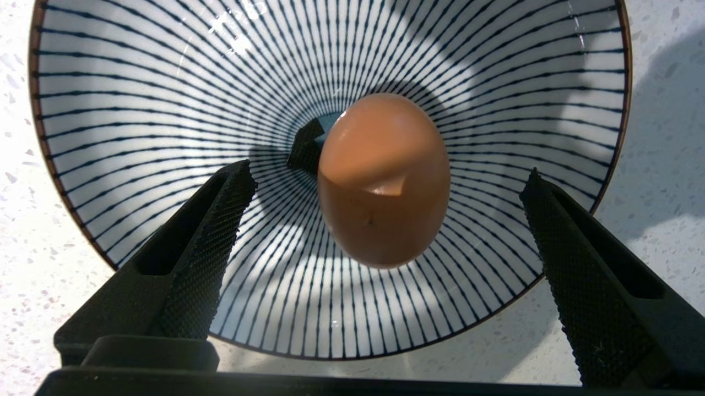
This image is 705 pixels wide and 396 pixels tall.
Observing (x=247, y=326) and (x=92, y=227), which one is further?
(x=247, y=326)

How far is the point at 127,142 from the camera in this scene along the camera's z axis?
12.4 centimetres

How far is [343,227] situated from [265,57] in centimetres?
6.5

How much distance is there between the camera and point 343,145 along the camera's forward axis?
0.362 feet

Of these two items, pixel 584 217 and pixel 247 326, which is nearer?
pixel 584 217

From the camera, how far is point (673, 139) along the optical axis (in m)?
0.146

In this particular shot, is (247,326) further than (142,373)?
Yes

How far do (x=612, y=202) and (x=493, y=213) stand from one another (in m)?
0.060

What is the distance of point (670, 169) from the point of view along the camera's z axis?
0.153 meters

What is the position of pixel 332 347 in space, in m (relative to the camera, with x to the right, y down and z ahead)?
(-0.009, 0.068, 0.161)

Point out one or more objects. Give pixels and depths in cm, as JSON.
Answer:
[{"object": "egg", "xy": [383, 181], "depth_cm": 10.9}, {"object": "striped bowl", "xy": [164, 82], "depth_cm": 12.0}]

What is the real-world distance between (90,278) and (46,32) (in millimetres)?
119

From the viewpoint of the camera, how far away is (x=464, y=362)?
0.701 ft

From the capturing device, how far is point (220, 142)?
0.440ft

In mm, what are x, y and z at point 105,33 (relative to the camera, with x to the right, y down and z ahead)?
(-73, -49, 104)

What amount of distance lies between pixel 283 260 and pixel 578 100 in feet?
0.436

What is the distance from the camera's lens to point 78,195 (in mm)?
117

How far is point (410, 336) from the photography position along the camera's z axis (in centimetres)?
16.0
